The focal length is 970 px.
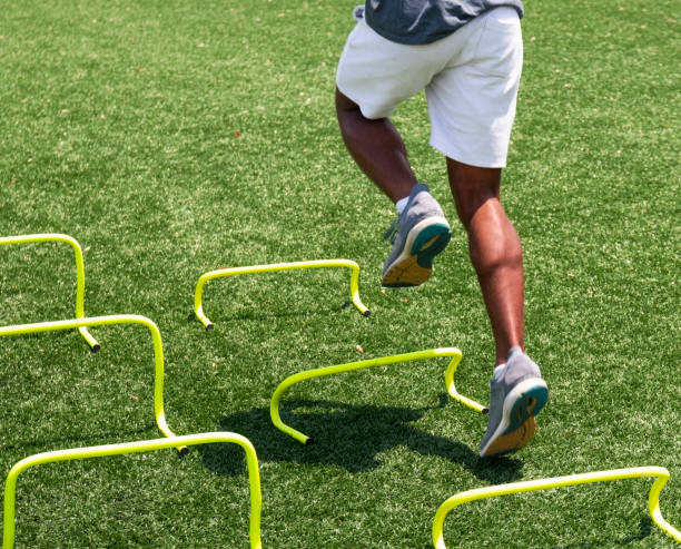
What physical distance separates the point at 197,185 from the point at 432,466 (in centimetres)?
309

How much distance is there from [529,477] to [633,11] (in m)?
7.76

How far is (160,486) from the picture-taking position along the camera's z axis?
3488mm

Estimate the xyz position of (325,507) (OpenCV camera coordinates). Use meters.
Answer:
(-0.05, 0.82, 3.41)

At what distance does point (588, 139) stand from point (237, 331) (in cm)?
345

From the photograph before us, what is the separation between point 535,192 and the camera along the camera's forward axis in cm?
606

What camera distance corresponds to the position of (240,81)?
8062mm

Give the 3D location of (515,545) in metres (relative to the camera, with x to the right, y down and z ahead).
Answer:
(0.59, 0.91, 3.25)

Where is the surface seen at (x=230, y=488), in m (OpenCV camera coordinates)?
(-0.39, 0.77, 3.49)

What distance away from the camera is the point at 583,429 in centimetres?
387

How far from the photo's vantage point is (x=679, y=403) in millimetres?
4035

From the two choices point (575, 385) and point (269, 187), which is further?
point (269, 187)

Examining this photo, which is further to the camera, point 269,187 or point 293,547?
point 269,187

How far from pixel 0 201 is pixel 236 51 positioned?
140 inches

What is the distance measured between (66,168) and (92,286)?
168cm

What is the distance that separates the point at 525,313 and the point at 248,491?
1.86 m

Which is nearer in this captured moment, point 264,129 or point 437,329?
point 437,329

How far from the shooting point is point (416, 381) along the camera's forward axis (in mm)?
4195

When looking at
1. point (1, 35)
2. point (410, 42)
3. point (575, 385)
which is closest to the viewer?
point (410, 42)

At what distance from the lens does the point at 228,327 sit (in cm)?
460

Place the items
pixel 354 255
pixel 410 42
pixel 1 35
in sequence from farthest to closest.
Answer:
pixel 1 35, pixel 354 255, pixel 410 42

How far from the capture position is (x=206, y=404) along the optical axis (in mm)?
4012

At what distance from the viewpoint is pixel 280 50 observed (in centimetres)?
889
